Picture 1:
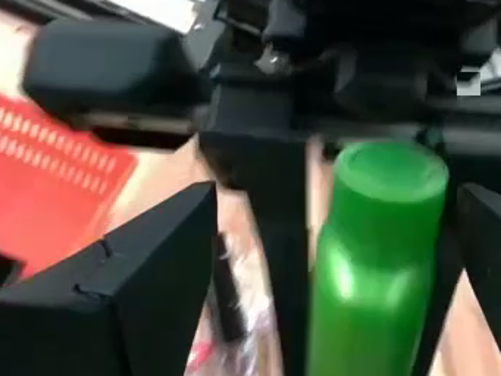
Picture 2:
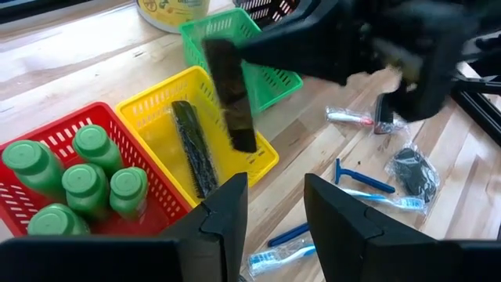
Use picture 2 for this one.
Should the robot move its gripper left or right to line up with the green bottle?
left

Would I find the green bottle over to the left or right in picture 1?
right

